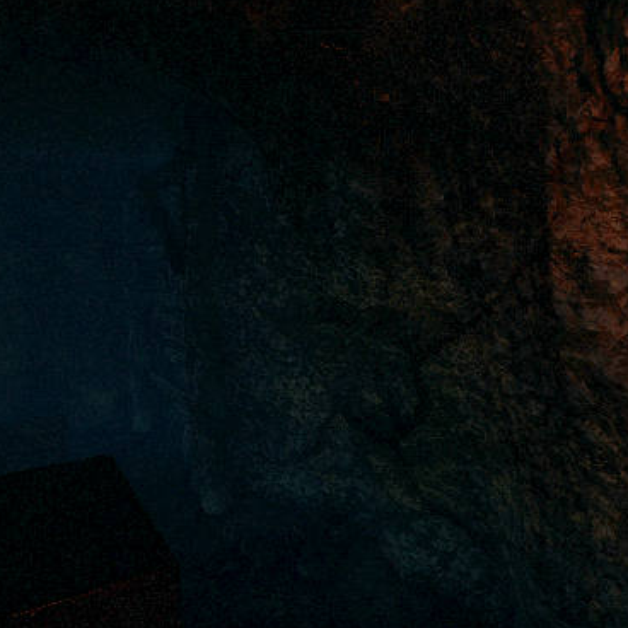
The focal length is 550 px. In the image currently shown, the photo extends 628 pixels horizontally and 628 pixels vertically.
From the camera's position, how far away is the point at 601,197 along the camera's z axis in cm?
277

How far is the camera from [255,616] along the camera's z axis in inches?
171

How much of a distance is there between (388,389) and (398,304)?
0.73 metres

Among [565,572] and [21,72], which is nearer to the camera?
[565,572]

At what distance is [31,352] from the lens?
27.0 ft

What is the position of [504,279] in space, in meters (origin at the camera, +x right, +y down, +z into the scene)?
(1.13, -0.22, 3.45)

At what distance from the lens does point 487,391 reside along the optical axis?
378cm

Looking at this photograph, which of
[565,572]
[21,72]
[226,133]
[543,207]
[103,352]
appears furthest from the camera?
[103,352]

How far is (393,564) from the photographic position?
5.10 m

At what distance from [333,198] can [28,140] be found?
4.60m

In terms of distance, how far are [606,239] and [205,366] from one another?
4.25 metres

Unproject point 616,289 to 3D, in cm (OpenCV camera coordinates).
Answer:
(144, -13, 280)

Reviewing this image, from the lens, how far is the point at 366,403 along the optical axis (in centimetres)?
476

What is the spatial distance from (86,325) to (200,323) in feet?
13.1

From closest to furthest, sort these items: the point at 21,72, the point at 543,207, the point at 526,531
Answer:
the point at 543,207
the point at 526,531
the point at 21,72

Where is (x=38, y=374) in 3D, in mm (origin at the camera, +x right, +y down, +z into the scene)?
(-4424, 964, 8375)

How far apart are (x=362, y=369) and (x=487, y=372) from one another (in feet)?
3.62

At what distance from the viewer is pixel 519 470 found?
12.2 ft

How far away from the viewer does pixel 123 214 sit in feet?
28.7

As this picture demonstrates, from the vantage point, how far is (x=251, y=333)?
6623 mm

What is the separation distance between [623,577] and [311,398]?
3.28m

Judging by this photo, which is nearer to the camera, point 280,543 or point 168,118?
point 280,543

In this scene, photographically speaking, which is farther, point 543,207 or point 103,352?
point 103,352
